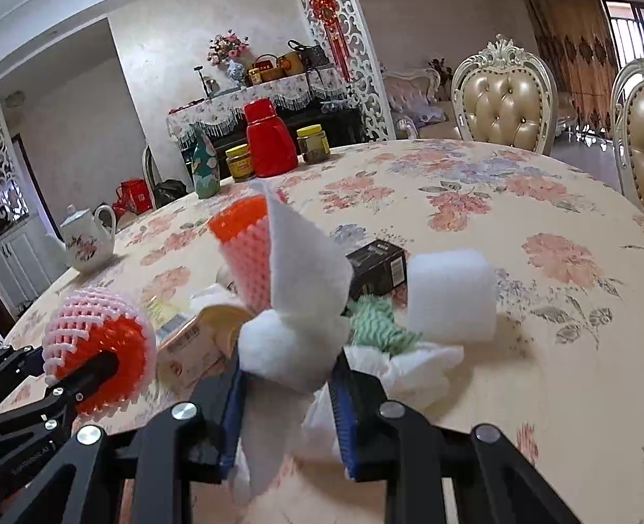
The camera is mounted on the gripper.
Under 200 cm from the camera, the point at (489,153)? Format: JSON

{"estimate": true}

Under 50 cm from the camera, the point at (469,327)? Format: JSON

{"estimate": true}

Under 9.7 cm from the camera, the point at (448,314)? Format: JSON

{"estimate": false}

Under 10 cm from the camera, the point at (416,298)? Format: JSON

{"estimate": false}

Under 57 cm from the camera, the point at (170,229)? Format: JSON

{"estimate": false}

Under 170 cm from the camera, the point at (180,42)? Format: JSON

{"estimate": false}

How far is the point at (76,275) away from the point at (469,327), in centimeters? Format: JSON

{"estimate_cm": 85.8}

How far is the point at (76,275) from me, looking through this camera, in centimeters? Format: JSON

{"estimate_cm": 65.4}

